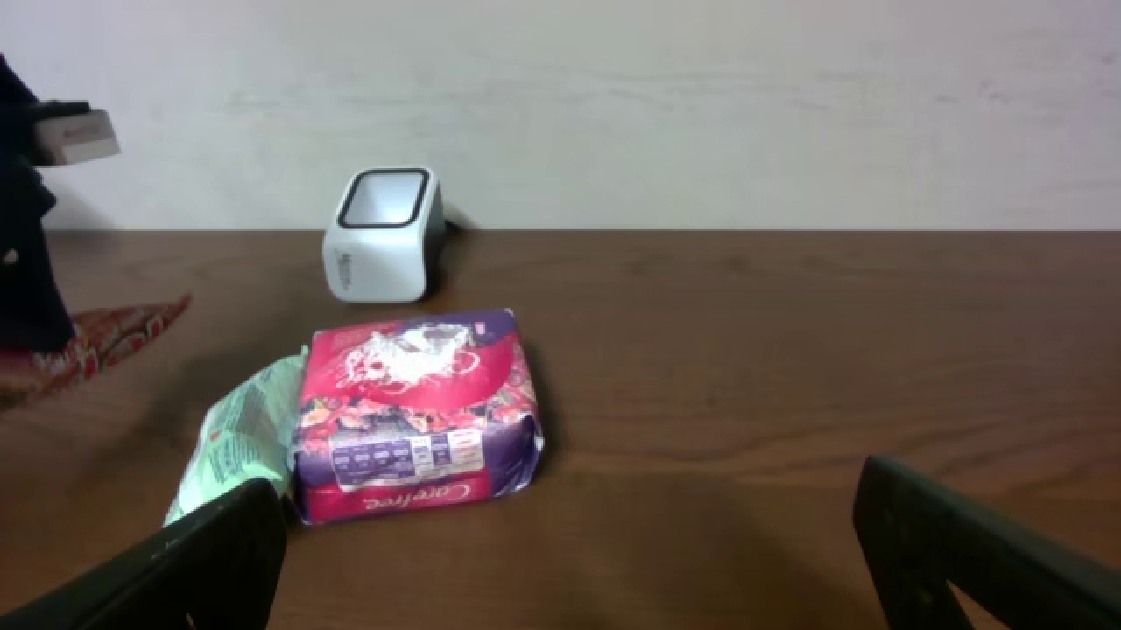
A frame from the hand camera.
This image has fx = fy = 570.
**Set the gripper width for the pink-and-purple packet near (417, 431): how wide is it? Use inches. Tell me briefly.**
A gripper closing on the pink-and-purple packet near (417, 431) needs an opening of about 4.7 inches.

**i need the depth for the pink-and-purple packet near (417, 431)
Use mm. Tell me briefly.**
The depth of the pink-and-purple packet near (417, 431) is 281 millimeters.

